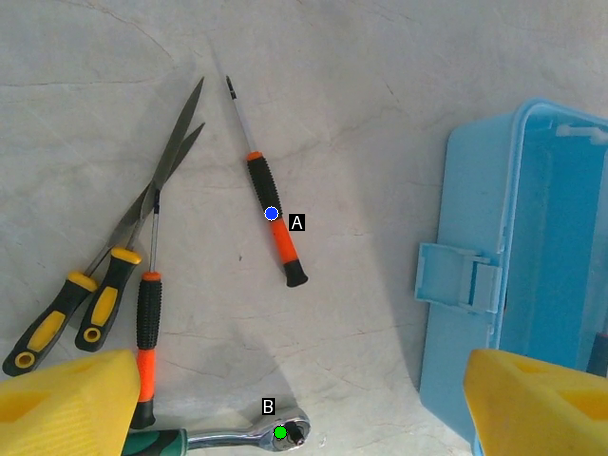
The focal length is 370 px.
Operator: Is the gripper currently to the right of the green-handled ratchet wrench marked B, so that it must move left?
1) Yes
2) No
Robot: 1
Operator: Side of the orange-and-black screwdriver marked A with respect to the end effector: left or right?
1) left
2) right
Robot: 1
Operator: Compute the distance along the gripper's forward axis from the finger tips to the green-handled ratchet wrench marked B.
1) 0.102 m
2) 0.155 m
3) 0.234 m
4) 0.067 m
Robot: 1
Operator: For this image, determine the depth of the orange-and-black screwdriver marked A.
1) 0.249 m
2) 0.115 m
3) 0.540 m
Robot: 1
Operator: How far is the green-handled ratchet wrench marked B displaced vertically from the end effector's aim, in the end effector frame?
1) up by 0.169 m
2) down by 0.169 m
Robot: 2
